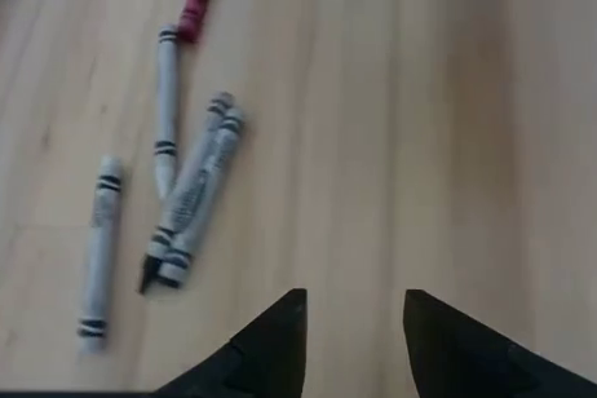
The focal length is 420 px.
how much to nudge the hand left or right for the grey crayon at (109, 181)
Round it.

Roughly 4 in left.

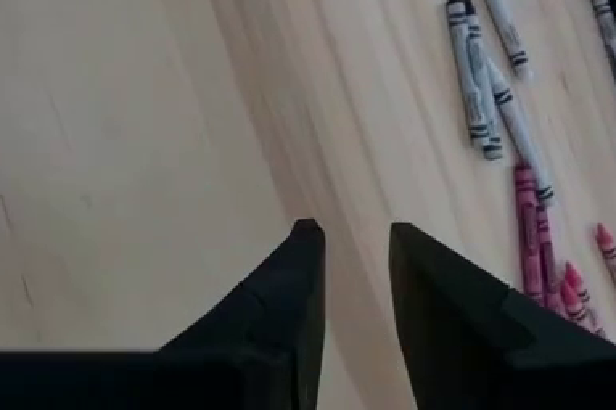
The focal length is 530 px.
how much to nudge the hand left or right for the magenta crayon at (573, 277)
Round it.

Roughly 5 in right.

